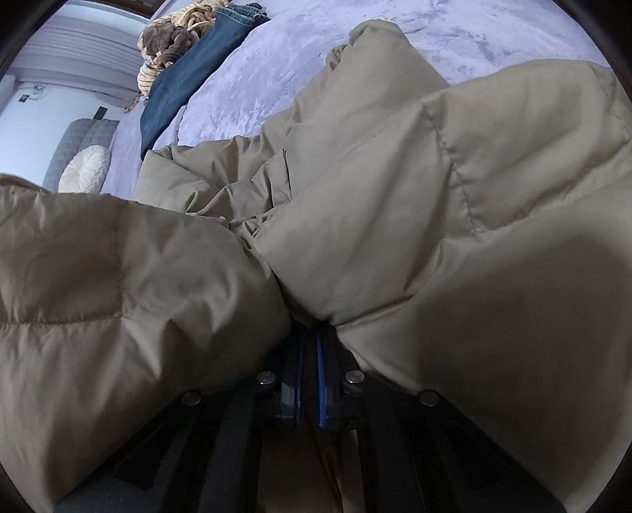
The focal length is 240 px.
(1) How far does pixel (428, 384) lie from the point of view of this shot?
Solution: Around 76 millimeters
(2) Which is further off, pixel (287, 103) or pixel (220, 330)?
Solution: Pixel (287, 103)
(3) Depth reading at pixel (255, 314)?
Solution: Around 85 millimeters
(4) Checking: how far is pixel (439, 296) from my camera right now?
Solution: Around 72 millimeters
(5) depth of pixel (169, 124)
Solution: Around 397 millimeters
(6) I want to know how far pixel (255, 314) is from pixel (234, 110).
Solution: Around 293 millimeters
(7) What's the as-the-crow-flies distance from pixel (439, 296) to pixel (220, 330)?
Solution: Around 73 millimeters
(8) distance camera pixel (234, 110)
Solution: Around 259 millimeters
